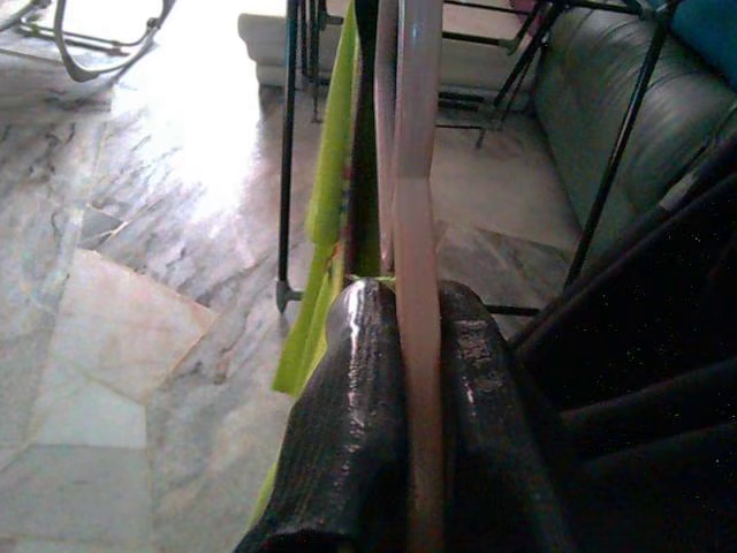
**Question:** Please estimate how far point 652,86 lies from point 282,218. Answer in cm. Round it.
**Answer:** About 74 centimetres, straight-line.

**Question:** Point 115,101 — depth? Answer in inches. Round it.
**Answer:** 50 inches, roughly.

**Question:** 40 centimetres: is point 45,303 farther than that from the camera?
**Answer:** yes

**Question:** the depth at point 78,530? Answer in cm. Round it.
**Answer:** The depth is 64 centimetres.

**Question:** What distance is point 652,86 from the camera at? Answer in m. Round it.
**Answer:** Maybe 0.88 metres.

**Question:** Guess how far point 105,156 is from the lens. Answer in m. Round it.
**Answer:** Around 1.13 metres.

